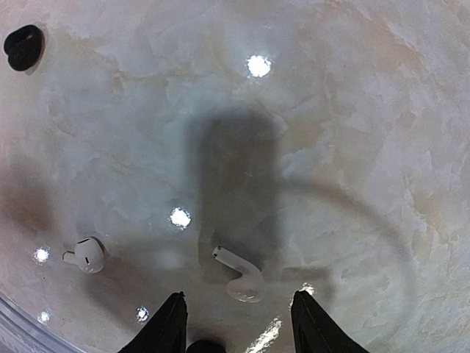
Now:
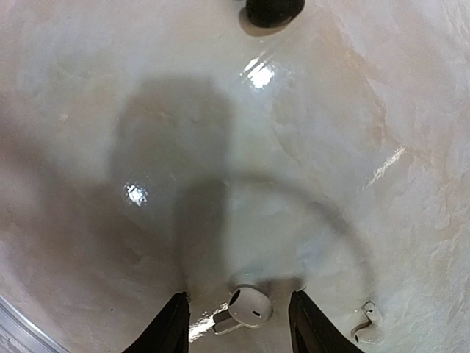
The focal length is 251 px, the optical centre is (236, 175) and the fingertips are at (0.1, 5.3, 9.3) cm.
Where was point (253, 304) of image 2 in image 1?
[90, 253]
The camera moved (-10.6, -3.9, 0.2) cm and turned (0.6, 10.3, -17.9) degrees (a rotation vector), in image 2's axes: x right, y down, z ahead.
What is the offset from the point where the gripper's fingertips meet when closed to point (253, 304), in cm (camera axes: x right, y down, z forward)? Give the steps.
In image 1: (90, 253)
Lens distortion: too large to triangulate
Depth by eye ~ 9.1 cm
Right of the camera ~ 0.7 cm
Down from the camera ~ 5.1 cm
Offset = (right, down, depth) - fingertips = (0.7, 5.1, 9.1) - (0.1, 5.3, 9.3) = (0.6, -0.2, -0.2) cm
Would closing now pinch that exact spot? yes
